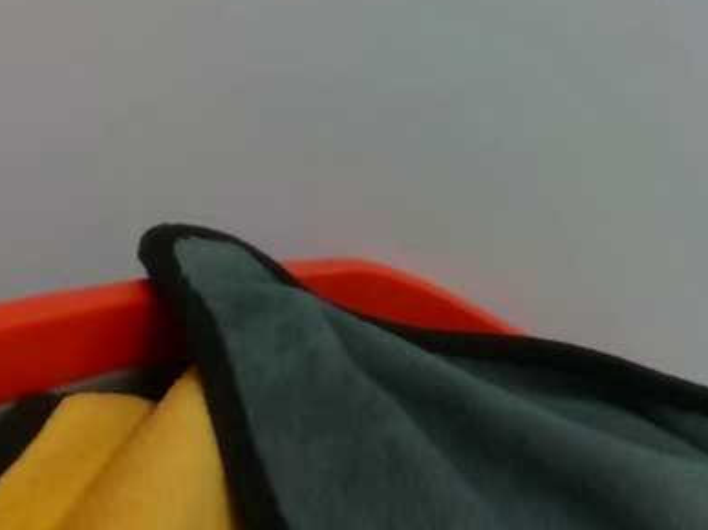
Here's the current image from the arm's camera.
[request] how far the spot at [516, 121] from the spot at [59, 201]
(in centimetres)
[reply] 17.2
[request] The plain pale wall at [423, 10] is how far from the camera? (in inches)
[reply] 15.8
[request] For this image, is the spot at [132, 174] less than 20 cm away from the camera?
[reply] No
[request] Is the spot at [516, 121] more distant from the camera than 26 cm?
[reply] Yes
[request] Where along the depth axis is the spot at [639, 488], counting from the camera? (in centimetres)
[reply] 28.0
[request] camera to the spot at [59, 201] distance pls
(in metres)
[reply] 0.410
